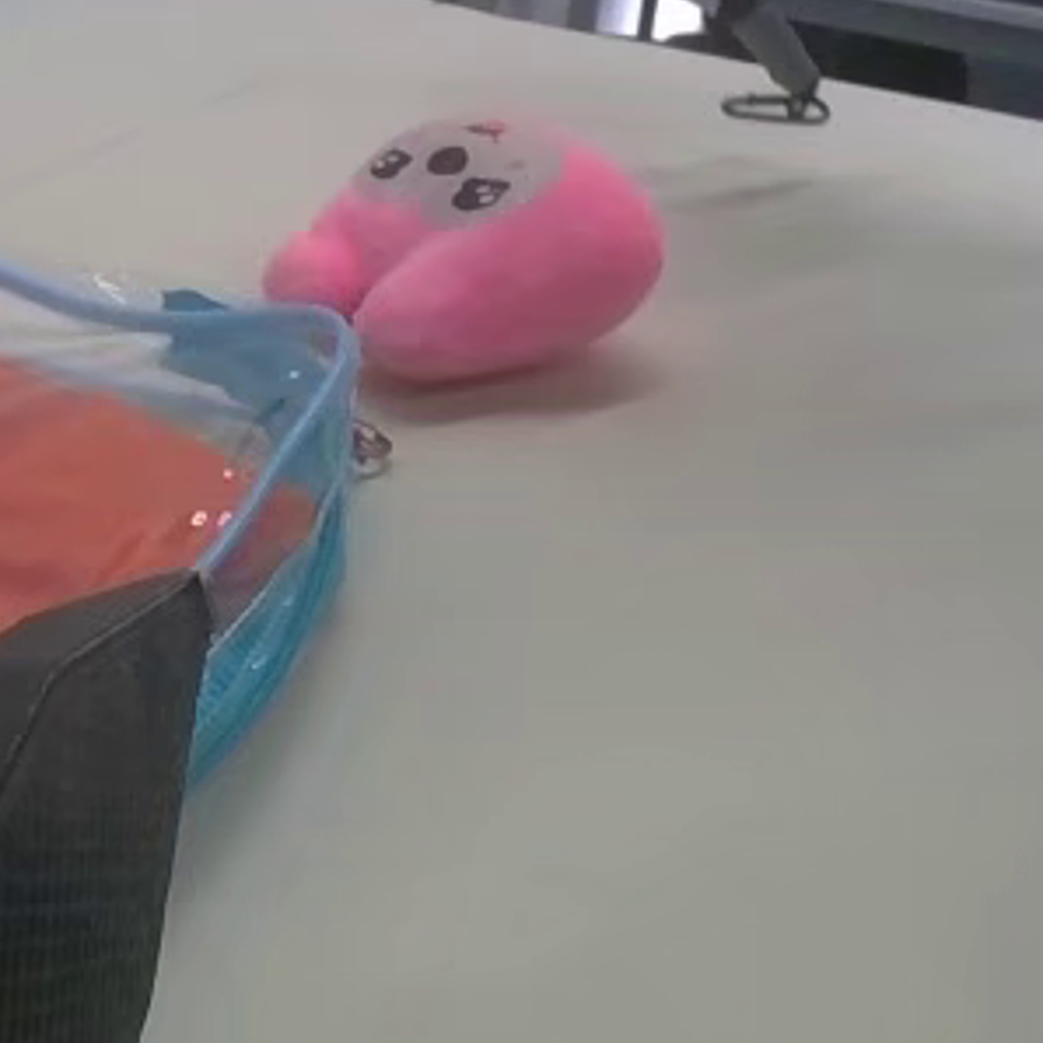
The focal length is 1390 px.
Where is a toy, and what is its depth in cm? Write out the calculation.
Position in the image: (488, 246)
Endpoints: (372, 159), (565, 352)
Size in pixels = √((565 − 372)² + (352 − 159)²) = 273 px
Actual size ≈ 7.3 cm
Distance from the camera = focal length × actual size / size in pixels = 1390 × 7.3 / 273 = 37.2 cm
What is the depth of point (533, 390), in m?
0.36
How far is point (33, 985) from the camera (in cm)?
6.6
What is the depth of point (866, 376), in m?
0.40
